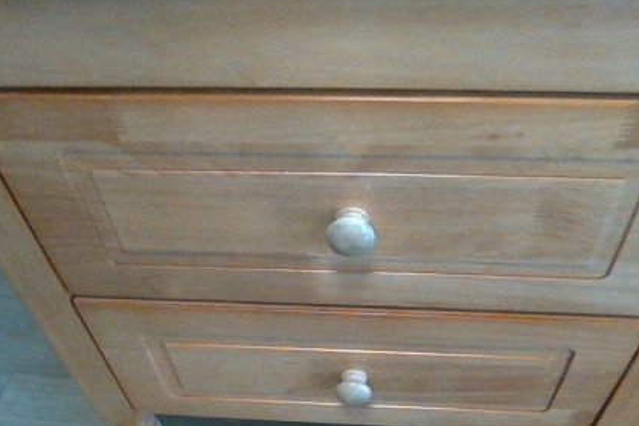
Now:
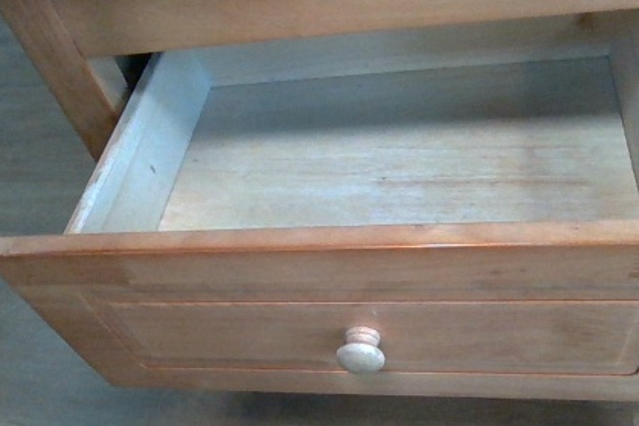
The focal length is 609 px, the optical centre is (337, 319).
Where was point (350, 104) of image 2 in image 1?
hidden
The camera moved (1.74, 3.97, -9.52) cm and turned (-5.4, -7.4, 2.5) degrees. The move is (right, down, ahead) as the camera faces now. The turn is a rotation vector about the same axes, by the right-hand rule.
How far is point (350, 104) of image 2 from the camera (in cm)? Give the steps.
Same point in image 1: hidden, so can't triangulate
Depth ≈ 47.7 cm
